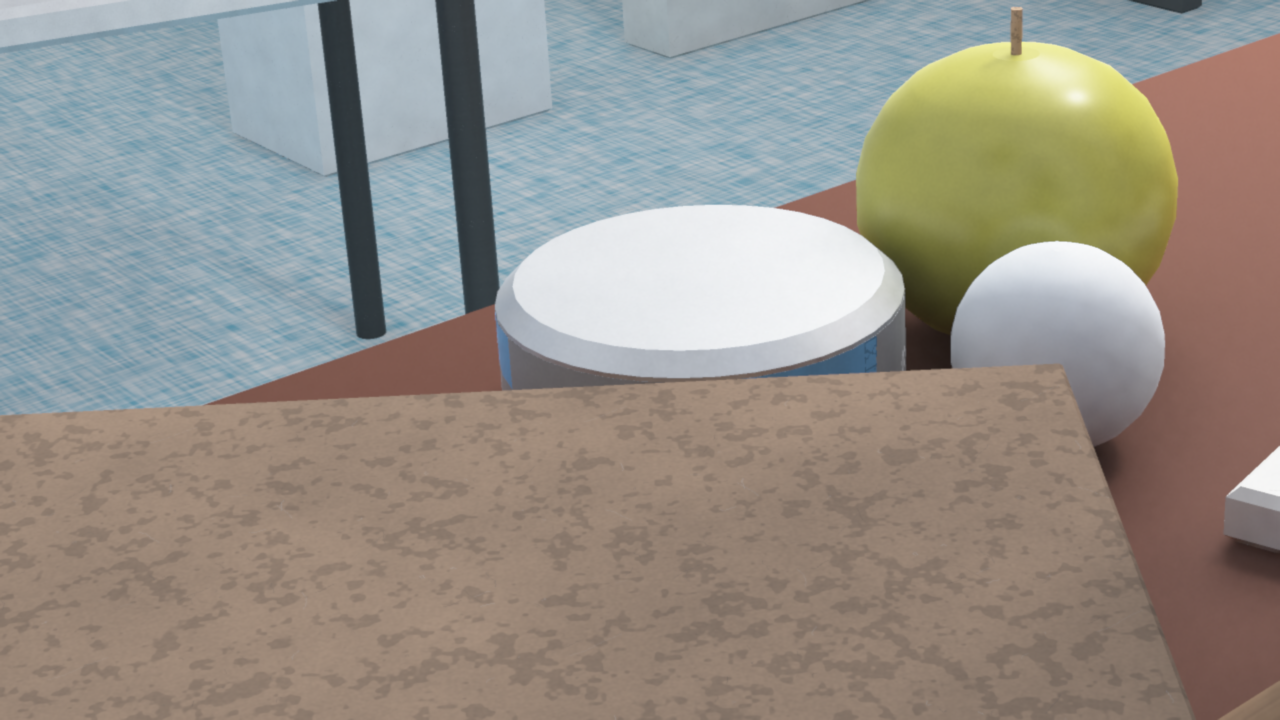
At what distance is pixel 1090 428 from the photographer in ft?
1.52

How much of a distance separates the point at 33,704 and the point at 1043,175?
0.818ft

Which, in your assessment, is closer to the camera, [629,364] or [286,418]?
[286,418]

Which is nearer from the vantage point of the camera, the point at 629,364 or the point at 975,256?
the point at 629,364

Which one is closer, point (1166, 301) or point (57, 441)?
point (57, 441)

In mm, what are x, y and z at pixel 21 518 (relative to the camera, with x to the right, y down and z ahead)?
(-99, 25, 375)

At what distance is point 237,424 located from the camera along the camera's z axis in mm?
402

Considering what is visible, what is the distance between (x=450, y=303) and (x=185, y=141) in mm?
616

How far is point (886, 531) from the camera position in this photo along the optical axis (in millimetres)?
355

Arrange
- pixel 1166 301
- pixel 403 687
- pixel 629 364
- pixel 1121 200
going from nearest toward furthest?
pixel 403 687 → pixel 629 364 → pixel 1121 200 → pixel 1166 301

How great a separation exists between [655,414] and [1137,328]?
115mm

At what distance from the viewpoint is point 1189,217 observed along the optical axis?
591mm

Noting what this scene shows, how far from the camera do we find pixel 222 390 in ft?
6.82

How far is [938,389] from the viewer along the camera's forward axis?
39.9 centimetres

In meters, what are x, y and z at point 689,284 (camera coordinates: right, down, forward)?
(0.010, -0.015, 0.481)

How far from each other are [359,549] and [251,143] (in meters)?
2.37

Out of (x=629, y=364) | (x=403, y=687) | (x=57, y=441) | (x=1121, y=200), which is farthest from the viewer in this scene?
(x=1121, y=200)

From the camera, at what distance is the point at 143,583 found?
354 millimetres

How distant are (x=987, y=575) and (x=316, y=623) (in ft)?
0.32

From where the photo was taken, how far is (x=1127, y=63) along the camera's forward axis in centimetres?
276.2

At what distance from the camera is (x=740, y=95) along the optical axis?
2735 millimetres

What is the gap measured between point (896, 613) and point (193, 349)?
188.3cm

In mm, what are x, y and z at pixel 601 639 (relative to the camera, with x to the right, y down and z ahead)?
(-5, 40, 332)
